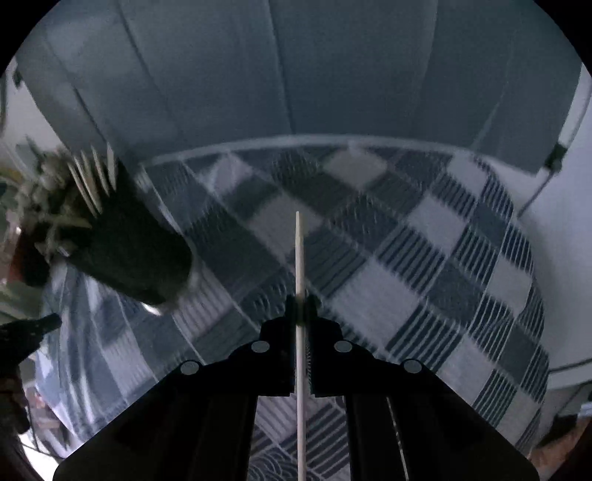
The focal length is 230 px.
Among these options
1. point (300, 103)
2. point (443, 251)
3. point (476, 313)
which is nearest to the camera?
point (476, 313)

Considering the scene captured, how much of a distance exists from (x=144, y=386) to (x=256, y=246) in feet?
0.788

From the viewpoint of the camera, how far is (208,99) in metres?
0.284

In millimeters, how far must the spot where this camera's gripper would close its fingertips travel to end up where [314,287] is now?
118

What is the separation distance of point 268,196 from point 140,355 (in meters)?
0.283

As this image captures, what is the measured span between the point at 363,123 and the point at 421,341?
31.7cm

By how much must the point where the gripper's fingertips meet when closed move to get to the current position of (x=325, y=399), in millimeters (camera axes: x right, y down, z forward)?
(30, 115, 58)

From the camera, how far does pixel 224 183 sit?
337mm

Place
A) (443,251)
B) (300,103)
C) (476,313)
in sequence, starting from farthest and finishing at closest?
1. (300,103)
2. (443,251)
3. (476,313)

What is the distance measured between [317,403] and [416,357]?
0.370 feet

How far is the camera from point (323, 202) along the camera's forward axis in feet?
0.977

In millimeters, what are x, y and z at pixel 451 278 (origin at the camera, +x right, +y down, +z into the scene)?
(192, 40, 227)

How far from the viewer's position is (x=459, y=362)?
17.9 centimetres

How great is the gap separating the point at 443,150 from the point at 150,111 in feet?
1.723

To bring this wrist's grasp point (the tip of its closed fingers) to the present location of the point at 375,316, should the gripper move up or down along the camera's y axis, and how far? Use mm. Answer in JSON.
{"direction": "down", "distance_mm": 38}

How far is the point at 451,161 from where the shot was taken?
30.8 centimetres

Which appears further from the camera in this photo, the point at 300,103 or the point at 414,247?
the point at 300,103

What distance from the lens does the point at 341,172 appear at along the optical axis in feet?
1.049

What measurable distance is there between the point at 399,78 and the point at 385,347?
1.120ft

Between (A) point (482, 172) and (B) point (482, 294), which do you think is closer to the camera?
(B) point (482, 294)

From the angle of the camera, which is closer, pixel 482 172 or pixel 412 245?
pixel 412 245

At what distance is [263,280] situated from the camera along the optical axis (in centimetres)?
25.5

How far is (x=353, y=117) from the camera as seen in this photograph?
0.304 meters

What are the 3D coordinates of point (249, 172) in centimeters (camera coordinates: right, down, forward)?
(-6.9, -11.5, 34.1)

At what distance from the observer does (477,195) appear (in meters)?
0.277

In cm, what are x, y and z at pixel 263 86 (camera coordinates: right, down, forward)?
(-4.4, -22.8, 26.6)

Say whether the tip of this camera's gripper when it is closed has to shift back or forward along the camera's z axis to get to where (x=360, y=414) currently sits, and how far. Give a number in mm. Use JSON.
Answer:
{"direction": "back", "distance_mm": 76}
